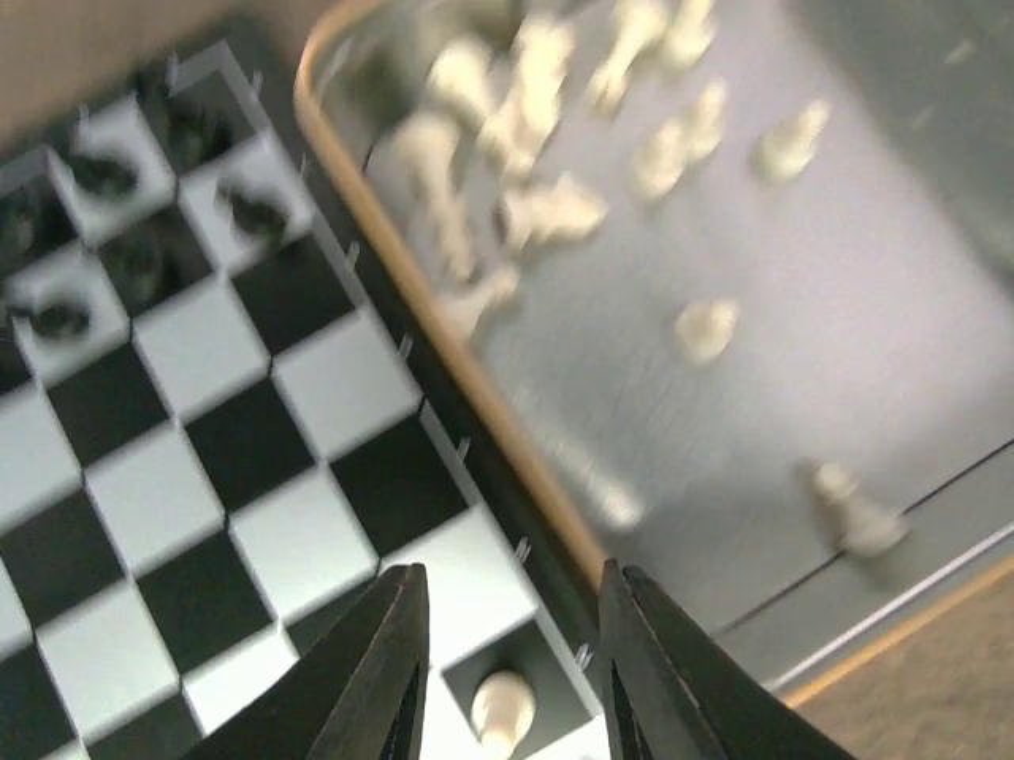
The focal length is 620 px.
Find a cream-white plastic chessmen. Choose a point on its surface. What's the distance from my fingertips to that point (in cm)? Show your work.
Where the fingertips would meet: at (514, 603), depth ~ 9.5 cm
Cream-white plastic chessmen: at (504, 697), depth ~ 15.7 cm
Ahead = object depth - fingertip depth = 15.7 - 9.5 = 6.2 cm
Right of the fingertips ~ -0.1 cm
Down from the fingertips ~ 4.7 cm
Distance = sqrt(ahead**2 + right**2 + down**2) = sqrt(6.2**2 + (-0.1)**2 + 4.7**2) = 7.8 cm
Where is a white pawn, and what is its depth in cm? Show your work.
Position in the image: (786, 149)
Edge pixels: (782, 124), (813, 155)
Size in the image = sqrt((813 - 782)**2 + (155 - 124)**2) = 44 px
True size ~ 1.3 cm
Distance from the camera = focal length * true size / size in the image = 620 * 1.3 / 44 = 18.3 cm
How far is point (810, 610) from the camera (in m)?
0.174
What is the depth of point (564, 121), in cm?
19.2
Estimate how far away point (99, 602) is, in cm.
17.2
